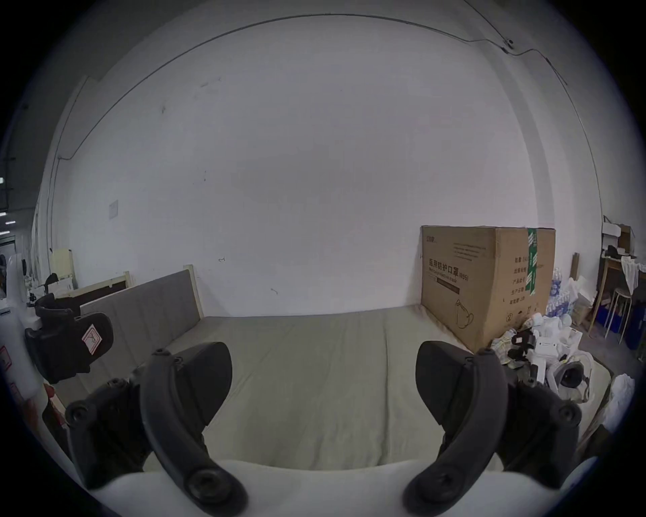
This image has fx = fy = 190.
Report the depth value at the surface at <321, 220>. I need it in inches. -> About 41.7 in.
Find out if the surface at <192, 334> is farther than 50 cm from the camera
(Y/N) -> Y.
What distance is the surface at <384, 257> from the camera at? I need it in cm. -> About 108.4 cm.
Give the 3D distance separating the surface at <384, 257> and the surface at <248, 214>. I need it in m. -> About 0.844 m.
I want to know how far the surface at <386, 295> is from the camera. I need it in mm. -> About 1117 mm.
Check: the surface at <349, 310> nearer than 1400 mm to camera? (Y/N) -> Y.
